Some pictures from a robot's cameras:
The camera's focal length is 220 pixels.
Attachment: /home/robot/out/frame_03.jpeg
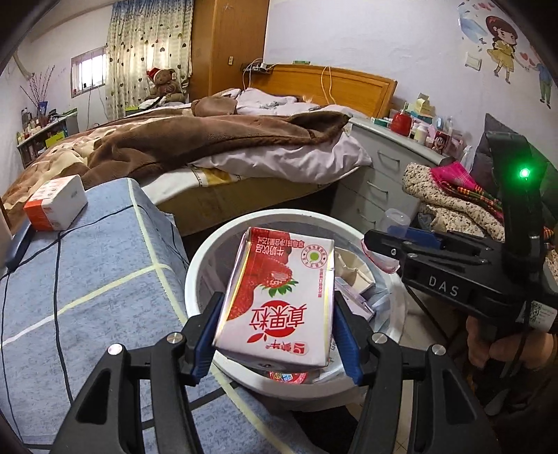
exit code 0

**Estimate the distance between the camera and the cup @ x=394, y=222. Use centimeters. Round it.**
16

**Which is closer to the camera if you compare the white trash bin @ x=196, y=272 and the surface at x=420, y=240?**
surface at x=420, y=240

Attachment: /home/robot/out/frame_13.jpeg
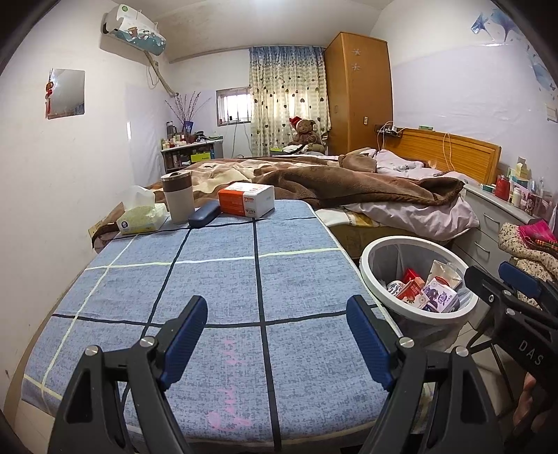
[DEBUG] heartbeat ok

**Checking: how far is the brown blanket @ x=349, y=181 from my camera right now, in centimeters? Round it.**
80

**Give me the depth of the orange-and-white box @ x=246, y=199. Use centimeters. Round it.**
52

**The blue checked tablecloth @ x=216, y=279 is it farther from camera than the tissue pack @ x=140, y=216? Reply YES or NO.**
NO

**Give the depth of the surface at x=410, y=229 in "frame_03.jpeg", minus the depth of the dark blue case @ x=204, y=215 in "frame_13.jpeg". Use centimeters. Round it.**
-35

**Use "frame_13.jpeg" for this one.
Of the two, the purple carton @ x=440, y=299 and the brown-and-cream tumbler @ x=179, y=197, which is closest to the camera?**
purple carton

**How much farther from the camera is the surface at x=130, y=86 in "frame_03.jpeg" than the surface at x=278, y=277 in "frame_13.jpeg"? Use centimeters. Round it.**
111

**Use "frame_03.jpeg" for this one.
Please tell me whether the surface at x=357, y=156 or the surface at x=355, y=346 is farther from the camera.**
surface at x=357, y=156

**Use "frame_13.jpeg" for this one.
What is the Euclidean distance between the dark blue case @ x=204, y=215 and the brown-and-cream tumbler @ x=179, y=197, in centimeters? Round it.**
9

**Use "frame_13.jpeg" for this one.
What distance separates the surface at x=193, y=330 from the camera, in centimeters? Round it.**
9

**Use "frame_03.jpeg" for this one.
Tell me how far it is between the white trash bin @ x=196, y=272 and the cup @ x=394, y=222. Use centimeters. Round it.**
19

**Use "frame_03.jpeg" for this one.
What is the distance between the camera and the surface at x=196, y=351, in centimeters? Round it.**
7

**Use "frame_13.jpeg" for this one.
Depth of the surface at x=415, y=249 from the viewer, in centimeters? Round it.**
39

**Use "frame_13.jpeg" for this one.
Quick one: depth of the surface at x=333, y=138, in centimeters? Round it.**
235

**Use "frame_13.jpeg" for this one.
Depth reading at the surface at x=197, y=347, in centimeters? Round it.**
21

